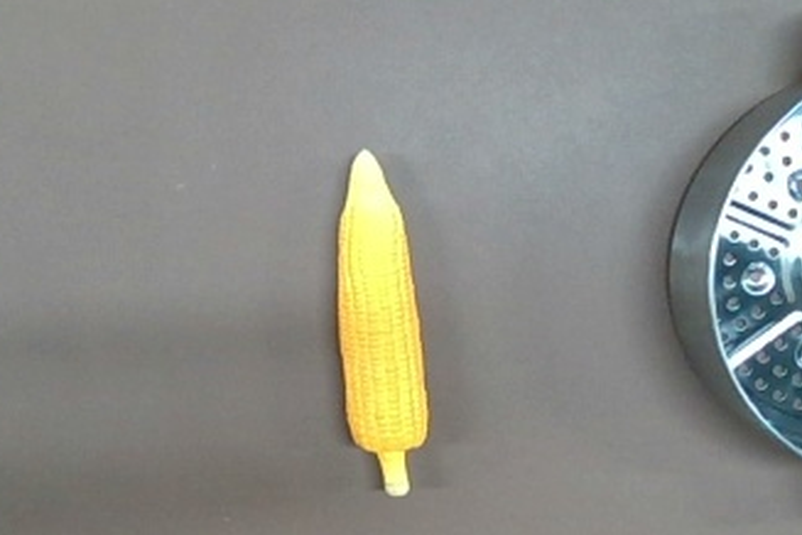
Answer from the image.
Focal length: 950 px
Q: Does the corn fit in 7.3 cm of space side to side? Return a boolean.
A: True
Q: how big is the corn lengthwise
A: Best guess, 21.0 cm.
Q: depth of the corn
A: I'd estimate 55.5 cm.
